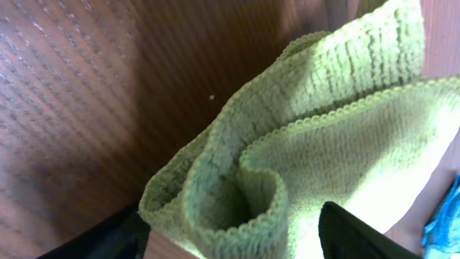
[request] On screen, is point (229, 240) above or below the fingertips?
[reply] below
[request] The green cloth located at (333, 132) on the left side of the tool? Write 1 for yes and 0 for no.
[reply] 0
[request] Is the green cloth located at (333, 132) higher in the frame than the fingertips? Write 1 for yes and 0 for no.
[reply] 1
